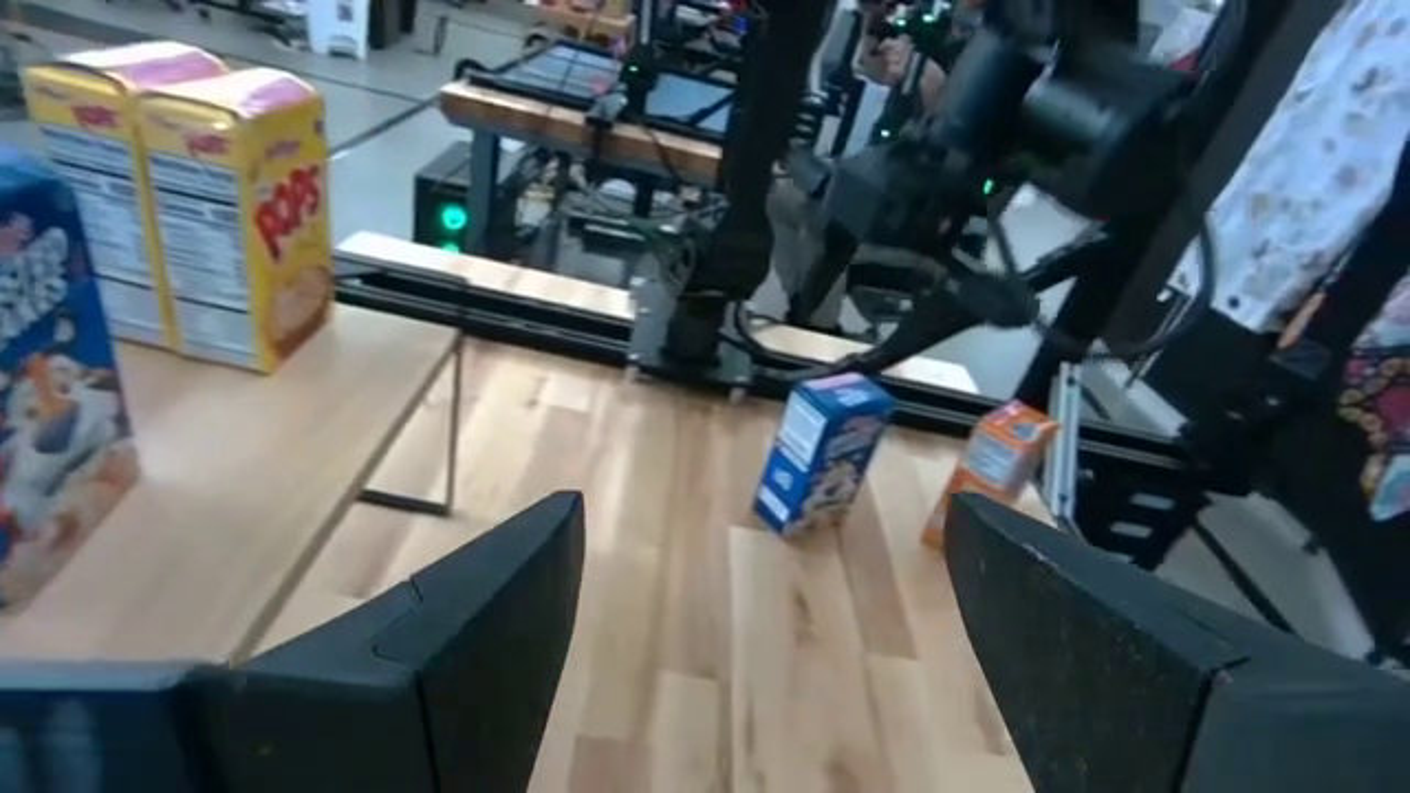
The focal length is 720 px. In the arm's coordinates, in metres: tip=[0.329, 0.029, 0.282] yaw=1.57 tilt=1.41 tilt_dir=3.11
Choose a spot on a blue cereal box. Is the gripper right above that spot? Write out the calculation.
Blue cereal box: pixel (840, 406)
Where the gripper would land: below the image
Gap right in the image ≈ 0.117 m
Gap up in the image ≈ 0.358 m
Image right, in the arm's axes = (cos(yaw), sin(yaw)) = (cos(1.57), sin(1.57)) = (0.001, 1.000)
Image up, in the arm's axes = (-sin(yaw), cos(yaw)) = (-1.000, 0.001)
Move = gap right × image right + gap up × image up = 0.117 × (0.001, 1.000) + 0.358 × (-1.000, 0.001) = (-0.358, 0.117) m
Goal = tip + move = (0.329, 0.029) + (-0.358, 0.117) = (-0.029, 0.146) m
Distance to move = √((-0.358)² + 0.117²) = 0.377 m
Lined up (within 0.02 m)? 0.377 ≥ 0.02, so no
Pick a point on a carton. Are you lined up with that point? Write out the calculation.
Carton: pixel (232, 124)
Where the gripper would land: below the image
Gap right in the image ≈ -0.207 m
Gap up in the image ≈ 0.218 m
Image right, in the arm's axes = (cos(yaw), sin(yaw)) = (cos(1.57), sin(1.57)) = (0.001, 1.000)
Image up, in the arm's axes = (-sin(yaw), cos(yaw)) = (-1.000, 0.001)
Move = gap right × image right + gap up × image up = -0.207 × (0.001, 1.000) + 0.218 × (-1.000, 0.001) = (-0.218, -0.207) m
Goal = tip + move = (0.329, 0.029) + (-0.218, -0.207) = (0.111, -0.178) m
Distance to move = √((-0.218)² + (-0.207)²) = 0.301 m
Lined up (within 0.02 m)? 0.301 ≥ 0.02, so no
